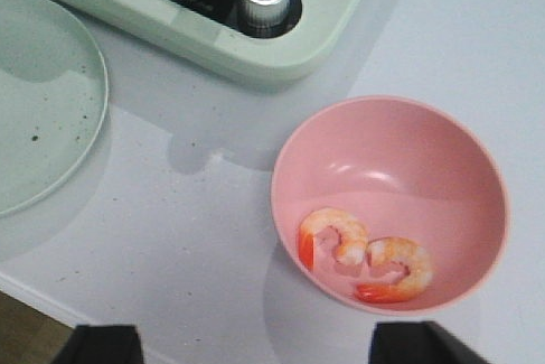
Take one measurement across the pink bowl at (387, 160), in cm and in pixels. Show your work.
Actual size ≈ 13.4 cm
Edge pixels: (272, 205), (507, 205)
Size in pixels = 507 - 272 = 235 px
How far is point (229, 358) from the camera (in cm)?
33.7
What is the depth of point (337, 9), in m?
0.36
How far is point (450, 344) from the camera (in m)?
0.10
